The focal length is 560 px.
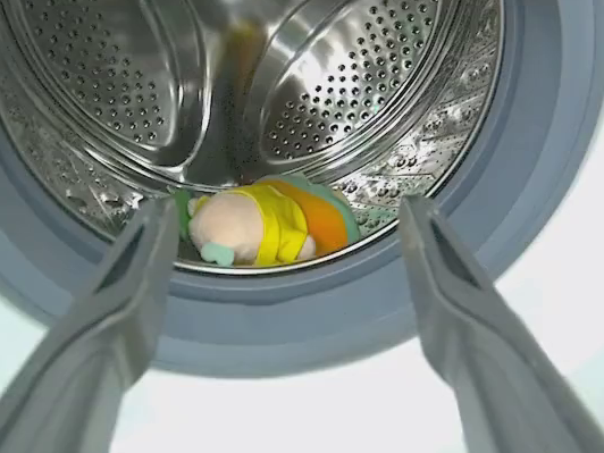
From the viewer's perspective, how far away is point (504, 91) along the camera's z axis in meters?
0.320

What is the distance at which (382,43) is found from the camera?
25.08 inches

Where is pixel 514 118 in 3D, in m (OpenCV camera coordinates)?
(0.122, -0.062, 0.317)

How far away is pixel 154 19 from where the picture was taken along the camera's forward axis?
1.963 ft

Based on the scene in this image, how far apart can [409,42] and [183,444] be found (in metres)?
0.485

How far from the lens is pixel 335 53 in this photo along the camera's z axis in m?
0.644

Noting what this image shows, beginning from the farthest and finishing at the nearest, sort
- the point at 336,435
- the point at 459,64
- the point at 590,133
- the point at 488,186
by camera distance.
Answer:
1. the point at 459,64
2. the point at 336,435
3. the point at 488,186
4. the point at 590,133

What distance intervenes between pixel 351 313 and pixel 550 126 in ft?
0.530

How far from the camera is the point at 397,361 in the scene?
366 mm

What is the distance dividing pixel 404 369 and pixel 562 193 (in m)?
0.150

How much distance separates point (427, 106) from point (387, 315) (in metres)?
0.360

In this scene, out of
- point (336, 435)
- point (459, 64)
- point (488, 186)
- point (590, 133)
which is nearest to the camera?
point (590, 133)

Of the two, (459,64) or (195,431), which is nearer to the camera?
(195,431)

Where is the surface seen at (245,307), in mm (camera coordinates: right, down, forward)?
(-40, 55, 386)

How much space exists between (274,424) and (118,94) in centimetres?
40.9

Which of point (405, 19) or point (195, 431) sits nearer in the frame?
point (195, 431)

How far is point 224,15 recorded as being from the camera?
60.9 cm

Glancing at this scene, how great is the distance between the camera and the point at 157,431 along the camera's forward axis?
14.65 inches

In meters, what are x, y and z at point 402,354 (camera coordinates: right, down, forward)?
(0.063, 0.082, 0.363)

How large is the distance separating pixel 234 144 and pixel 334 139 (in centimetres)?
12.4

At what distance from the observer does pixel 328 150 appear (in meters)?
0.687

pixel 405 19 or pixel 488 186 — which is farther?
pixel 405 19

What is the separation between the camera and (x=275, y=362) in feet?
1.153
